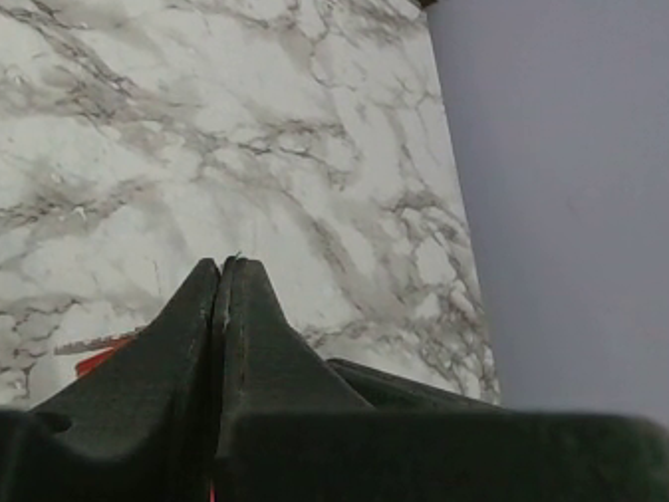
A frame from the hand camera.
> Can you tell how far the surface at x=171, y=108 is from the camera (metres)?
0.433 metres.
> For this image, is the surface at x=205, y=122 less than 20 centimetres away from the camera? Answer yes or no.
No.
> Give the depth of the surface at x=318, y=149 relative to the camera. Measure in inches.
21.4 inches.
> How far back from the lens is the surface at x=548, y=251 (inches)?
27.5 inches.
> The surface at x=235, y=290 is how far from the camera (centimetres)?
12.4 centimetres.
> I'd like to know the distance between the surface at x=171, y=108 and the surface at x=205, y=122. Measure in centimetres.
2.6 centimetres.
